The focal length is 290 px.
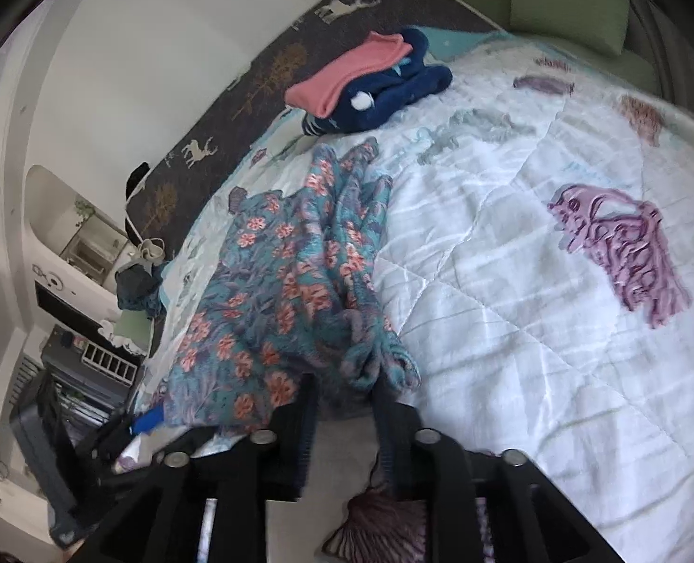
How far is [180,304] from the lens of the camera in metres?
0.58

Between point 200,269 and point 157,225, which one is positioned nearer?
point 200,269

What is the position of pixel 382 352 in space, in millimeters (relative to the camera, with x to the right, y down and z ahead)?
(15, 29, 117)

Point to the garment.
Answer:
[288,307]

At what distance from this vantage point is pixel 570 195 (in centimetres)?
13.0

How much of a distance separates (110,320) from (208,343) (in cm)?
348.0

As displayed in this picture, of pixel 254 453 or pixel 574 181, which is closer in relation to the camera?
pixel 254 453

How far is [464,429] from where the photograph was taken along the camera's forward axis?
9.6cm

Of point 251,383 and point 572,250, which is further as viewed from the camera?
point 251,383

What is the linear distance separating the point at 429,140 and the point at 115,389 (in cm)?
462.5

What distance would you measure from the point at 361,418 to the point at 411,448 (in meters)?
0.06

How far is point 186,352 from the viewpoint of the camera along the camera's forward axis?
0.616ft

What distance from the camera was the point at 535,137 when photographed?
0.18 m

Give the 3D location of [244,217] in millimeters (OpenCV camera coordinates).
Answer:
(-126, -81, 340)

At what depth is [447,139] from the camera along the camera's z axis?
23.0cm

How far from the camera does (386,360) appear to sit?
0.12m

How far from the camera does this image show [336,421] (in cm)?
13.3

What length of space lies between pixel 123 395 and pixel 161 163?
3.60 meters
